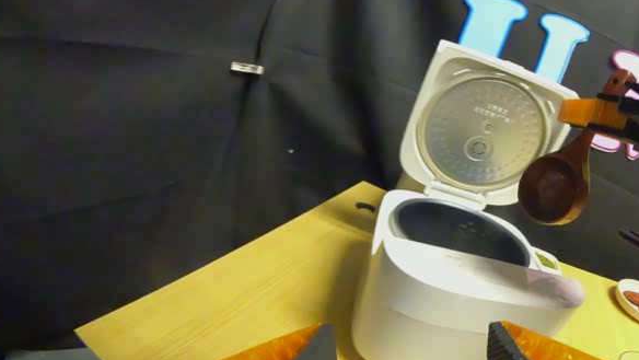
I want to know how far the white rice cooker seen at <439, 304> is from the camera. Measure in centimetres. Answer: Approximately 27.8 centimetres.
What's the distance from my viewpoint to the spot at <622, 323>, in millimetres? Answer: That's 453 millimetres.
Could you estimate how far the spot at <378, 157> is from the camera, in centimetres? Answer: Approximately 93.5 centimetres.
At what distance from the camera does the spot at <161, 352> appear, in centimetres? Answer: 30.3 centimetres.
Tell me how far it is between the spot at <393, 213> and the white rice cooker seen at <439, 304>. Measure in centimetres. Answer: Roughly 18.3 centimetres.
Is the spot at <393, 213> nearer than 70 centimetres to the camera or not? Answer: Yes.
